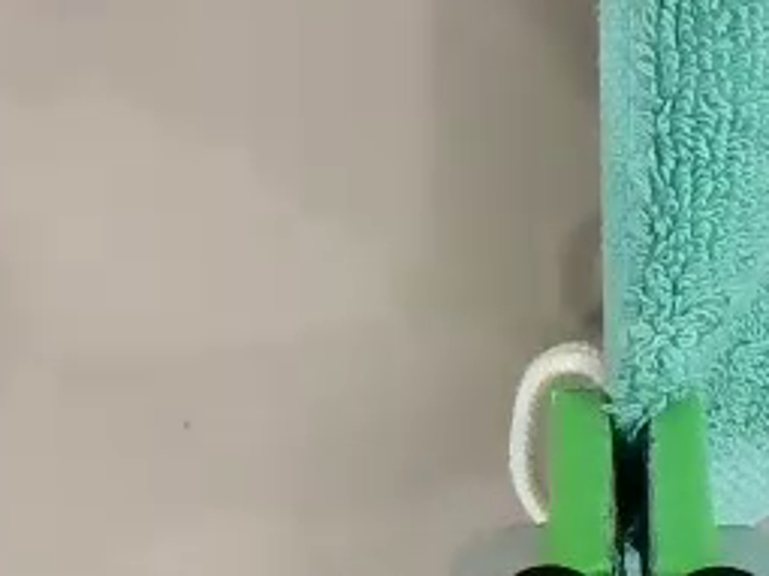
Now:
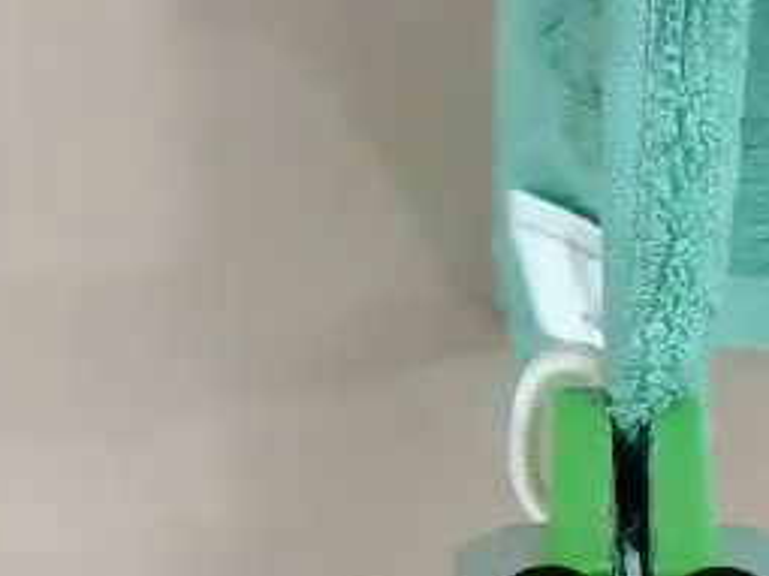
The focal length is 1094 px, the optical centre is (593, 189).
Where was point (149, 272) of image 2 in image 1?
hidden
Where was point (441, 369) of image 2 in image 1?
out of view
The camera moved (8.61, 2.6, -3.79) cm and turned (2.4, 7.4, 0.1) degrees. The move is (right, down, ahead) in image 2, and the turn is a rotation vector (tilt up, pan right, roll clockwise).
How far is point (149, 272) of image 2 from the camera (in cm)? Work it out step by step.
Match in image 1: hidden, so can't triangulate
Depth ≈ 23.1 cm
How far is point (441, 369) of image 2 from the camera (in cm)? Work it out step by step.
Match in image 1: out of view, so can't triangulate
Depth ≈ 24.9 cm
